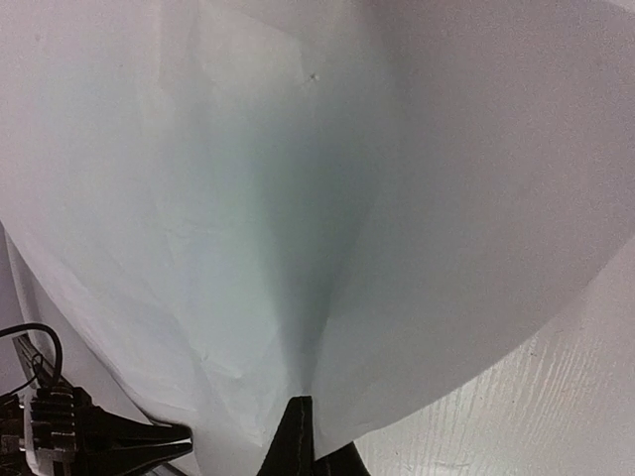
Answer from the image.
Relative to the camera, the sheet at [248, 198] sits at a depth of 16.2 centimetres.
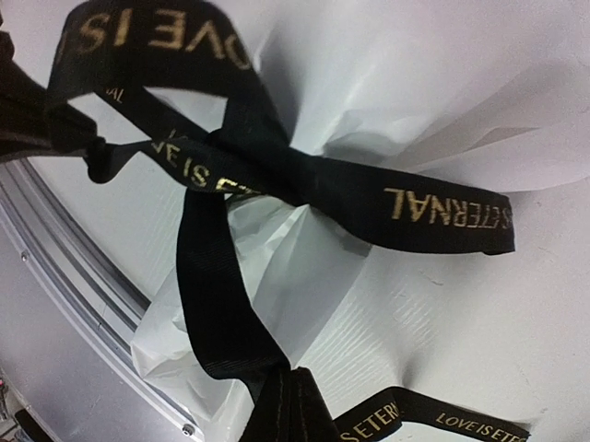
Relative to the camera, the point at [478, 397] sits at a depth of 16.7 centimetres.
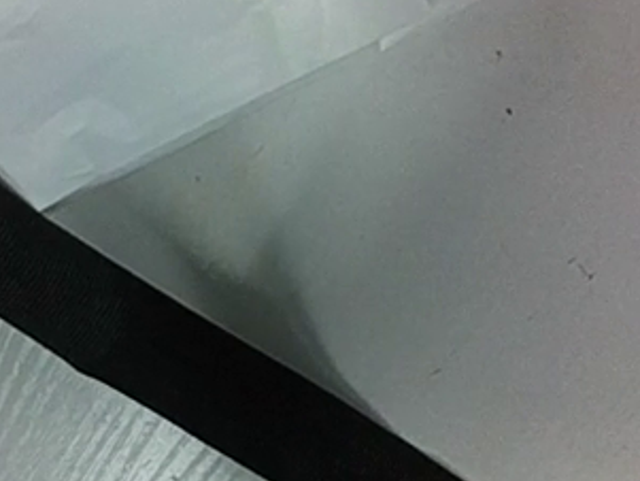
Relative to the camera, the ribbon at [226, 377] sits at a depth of 16.6 centimetres.
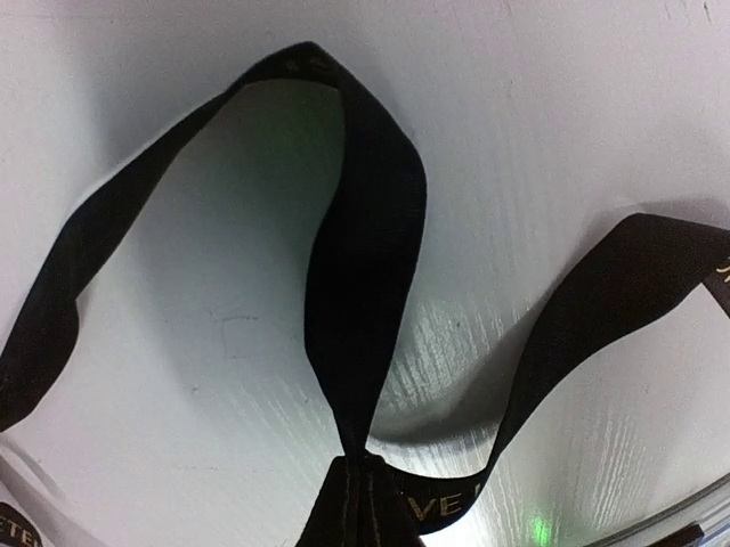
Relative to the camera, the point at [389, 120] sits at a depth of 7.6 centimetres.
